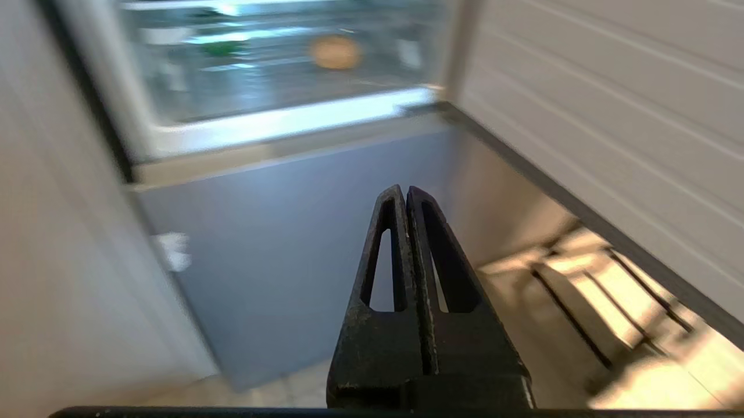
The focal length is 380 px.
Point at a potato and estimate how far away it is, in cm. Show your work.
Location: (336, 51)
Edges: (310, 52), (361, 52)
Size in pixels = 361 - 310 = 51 px
Real size ≈ 8.7 cm
Depth = focal length × real size / size in pixels = 380 × 8.7 / 51 = 64.8 cm
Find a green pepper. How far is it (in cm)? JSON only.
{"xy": [224, 49], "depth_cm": 54.8}
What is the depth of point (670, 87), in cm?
38.3
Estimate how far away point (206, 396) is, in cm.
107.2
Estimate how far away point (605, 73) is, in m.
0.436
